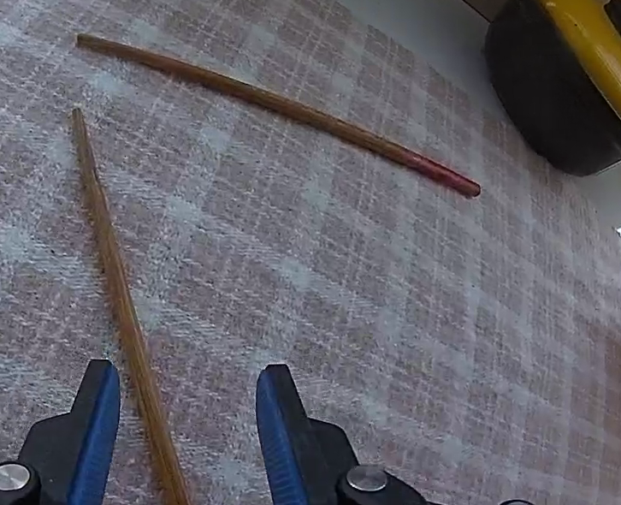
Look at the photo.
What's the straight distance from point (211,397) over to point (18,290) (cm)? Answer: About 7.2 cm.
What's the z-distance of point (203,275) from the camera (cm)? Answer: About 18.1 cm.
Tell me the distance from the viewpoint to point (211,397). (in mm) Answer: About 167 mm.
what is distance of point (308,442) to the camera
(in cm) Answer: About 8.9 cm.
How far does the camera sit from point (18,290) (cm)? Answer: About 14.4 cm.
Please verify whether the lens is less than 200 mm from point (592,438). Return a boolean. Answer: False
